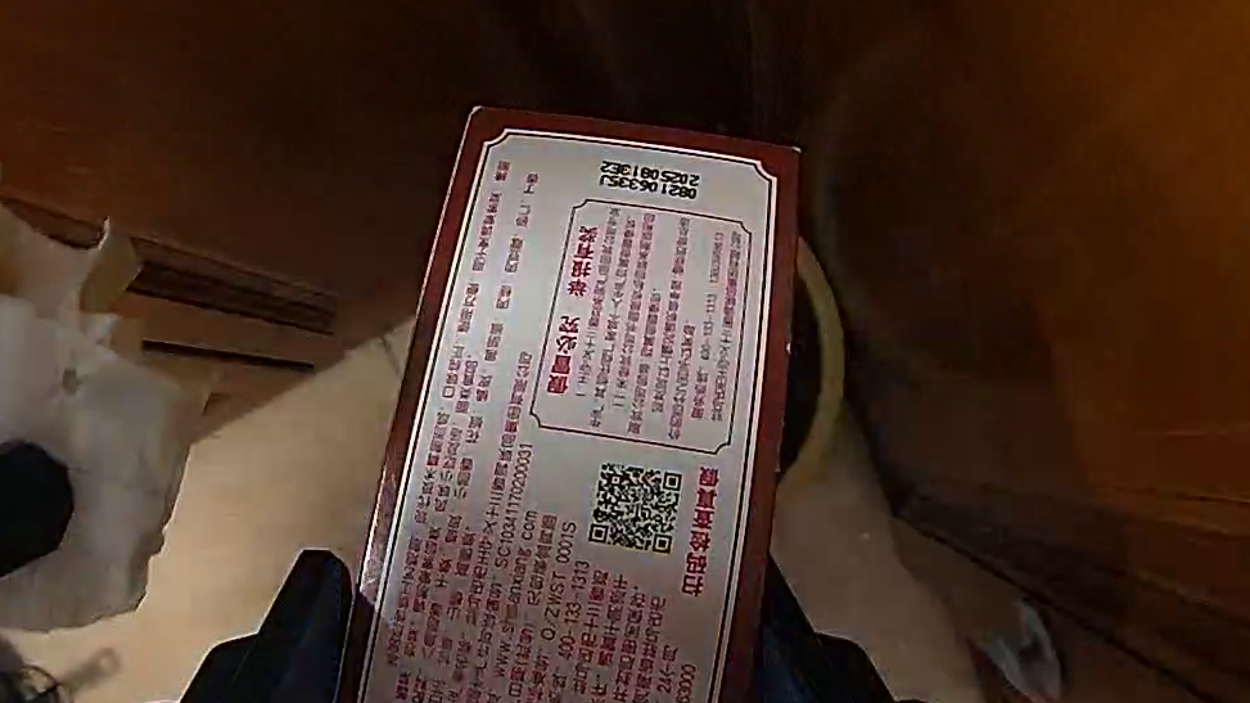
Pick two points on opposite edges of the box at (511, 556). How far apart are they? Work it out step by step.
Physical size ≈ 4.7 cm
Opposite edges: (370, 532), (760, 599)
Size in the image = √((760 - 370)² + (599 - 532)²) = 396 px
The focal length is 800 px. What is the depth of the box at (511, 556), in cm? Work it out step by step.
Depth = focal length · physical size / size in the image = 800 · 4.7 / 396 = 9.5 cm
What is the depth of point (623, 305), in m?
0.100
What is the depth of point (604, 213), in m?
0.104
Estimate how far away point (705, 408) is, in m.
0.093
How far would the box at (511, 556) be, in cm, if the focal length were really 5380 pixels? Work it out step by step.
Depth = focal length · physical size / size in the image = 5380 · 4.7 / 396 = 63.9 cm
